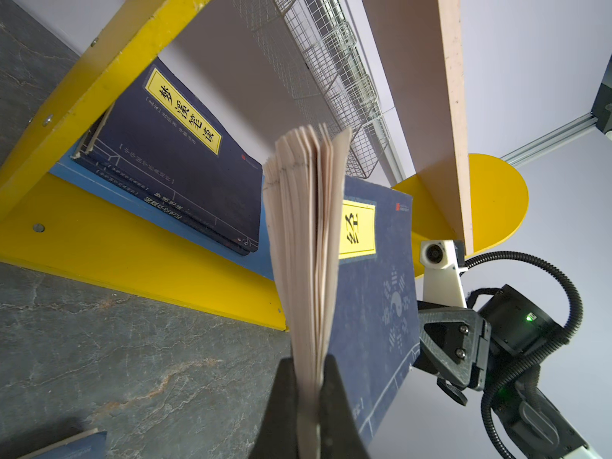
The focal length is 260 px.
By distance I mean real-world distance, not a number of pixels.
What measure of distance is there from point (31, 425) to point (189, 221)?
0.651 ft

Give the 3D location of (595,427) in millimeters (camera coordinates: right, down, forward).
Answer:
(638, 408, 585)

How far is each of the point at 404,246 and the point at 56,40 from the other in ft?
1.85

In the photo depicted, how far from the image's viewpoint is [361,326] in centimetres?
14.1

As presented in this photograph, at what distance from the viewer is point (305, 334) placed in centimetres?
8.2

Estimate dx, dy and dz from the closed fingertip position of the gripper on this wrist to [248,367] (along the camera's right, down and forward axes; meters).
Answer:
(-0.097, 0.174, 0.354)

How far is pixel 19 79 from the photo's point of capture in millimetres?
310

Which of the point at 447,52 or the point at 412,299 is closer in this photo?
the point at 447,52

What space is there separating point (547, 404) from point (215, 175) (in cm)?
43.7

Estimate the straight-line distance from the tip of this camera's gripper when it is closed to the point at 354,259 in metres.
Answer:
0.07

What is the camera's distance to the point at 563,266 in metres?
0.71

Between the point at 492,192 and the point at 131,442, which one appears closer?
the point at 131,442

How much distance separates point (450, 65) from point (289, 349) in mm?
554

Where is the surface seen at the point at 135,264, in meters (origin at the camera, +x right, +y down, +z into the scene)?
(-0.223, 0.043, 0.332)

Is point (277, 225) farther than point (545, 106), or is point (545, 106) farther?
point (545, 106)

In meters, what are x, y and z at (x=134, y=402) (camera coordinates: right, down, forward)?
(-0.187, 0.177, 0.279)

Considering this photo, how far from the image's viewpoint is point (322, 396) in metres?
0.07

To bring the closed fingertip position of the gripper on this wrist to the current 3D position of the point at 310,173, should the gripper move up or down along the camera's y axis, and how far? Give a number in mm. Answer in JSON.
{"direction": "up", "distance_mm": 67}

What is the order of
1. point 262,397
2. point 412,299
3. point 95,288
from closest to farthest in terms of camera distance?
point 412,299
point 95,288
point 262,397

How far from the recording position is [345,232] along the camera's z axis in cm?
14.5

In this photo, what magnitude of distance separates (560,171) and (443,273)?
2.680 feet

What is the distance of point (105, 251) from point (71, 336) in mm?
92

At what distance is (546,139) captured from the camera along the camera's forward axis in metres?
0.82

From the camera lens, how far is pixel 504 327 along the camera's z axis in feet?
1.00

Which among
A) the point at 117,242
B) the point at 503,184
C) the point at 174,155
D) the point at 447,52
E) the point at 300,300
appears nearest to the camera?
the point at 300,300

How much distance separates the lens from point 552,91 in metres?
0.71

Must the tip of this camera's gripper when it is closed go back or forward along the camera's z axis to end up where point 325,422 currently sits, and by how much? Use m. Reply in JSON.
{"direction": "back", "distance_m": 0.028}
